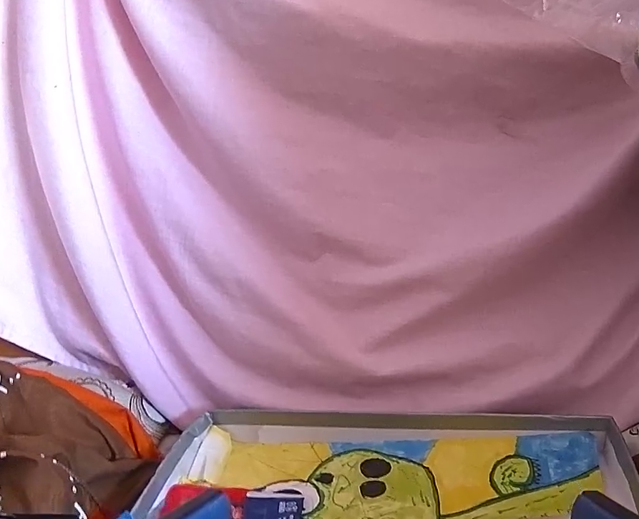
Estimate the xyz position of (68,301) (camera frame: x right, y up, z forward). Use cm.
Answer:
(-26.4, -3.2, 51.1)

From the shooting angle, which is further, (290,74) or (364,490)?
(290,74)

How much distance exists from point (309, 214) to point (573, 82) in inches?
10.37

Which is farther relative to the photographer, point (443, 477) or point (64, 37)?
point (64, 37)

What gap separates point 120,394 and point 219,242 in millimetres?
167

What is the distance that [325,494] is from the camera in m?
0.376

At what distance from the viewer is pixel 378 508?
353 millimetres

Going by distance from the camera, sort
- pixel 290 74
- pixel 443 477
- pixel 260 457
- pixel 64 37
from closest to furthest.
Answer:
1. pixel 443 477
2. pixel 260 457
3. pixel 290 74
4. pixel 64 37

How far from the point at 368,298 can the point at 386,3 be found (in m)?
0.275

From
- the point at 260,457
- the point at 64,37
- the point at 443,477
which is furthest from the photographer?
the point at 64,37

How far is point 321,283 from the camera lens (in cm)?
45.7

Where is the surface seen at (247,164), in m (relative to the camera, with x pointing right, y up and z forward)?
(-0.066, 0.087, 0.473)

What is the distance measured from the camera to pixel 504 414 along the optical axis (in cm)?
40.8

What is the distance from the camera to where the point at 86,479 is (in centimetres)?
35.5

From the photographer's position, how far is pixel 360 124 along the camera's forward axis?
0.469m

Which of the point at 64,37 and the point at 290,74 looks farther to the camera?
the point at 64,37

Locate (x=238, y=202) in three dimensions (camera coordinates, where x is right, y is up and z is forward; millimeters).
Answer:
(-74, 53, 478)

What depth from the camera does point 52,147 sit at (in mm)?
493

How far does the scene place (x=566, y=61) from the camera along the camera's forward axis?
1.354 feet

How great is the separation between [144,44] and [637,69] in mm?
446

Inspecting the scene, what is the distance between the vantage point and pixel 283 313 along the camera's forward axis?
17.81 inches

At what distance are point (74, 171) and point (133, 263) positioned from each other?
0.115 meters

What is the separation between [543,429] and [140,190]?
424 millimetres
